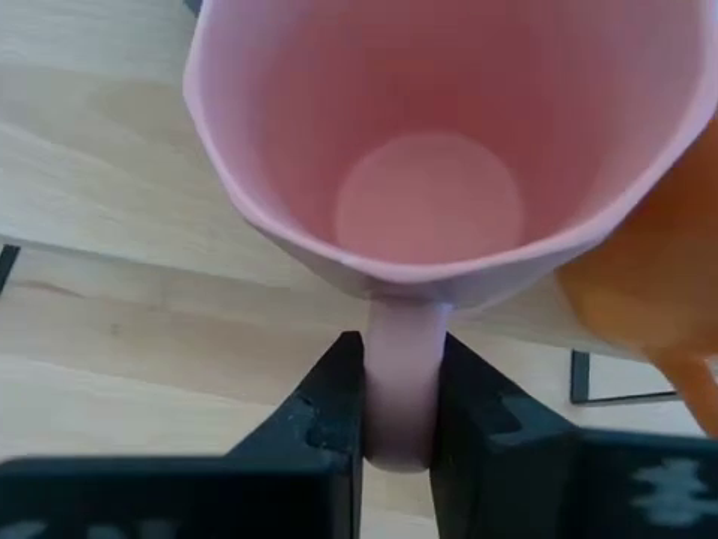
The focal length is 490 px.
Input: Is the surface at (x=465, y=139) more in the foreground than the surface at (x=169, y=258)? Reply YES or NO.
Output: YES
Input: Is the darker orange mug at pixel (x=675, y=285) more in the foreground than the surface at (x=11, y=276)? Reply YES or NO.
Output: YES
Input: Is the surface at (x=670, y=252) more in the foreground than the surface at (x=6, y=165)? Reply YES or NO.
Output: YES
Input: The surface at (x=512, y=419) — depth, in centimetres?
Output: about 6.7cm
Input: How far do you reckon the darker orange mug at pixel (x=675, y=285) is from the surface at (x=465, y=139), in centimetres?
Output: about 6.4cm
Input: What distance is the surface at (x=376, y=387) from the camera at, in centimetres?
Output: about 8.5cm
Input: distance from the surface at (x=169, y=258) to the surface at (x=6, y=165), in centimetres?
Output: about 8.3cm
